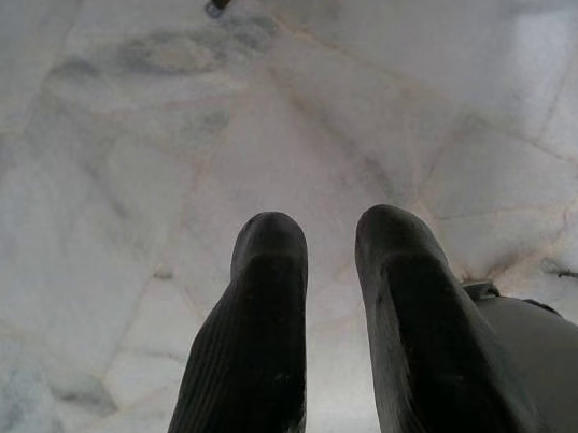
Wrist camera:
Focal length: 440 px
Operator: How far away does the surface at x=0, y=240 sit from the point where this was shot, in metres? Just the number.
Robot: 0.795
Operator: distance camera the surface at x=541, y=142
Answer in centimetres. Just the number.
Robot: 60.9
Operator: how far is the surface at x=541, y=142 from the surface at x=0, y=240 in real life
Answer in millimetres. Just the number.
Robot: 922
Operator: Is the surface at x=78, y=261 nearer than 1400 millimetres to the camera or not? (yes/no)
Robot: yes
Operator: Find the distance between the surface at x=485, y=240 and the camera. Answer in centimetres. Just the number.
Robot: 62.0
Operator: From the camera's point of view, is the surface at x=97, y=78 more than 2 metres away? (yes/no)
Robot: no
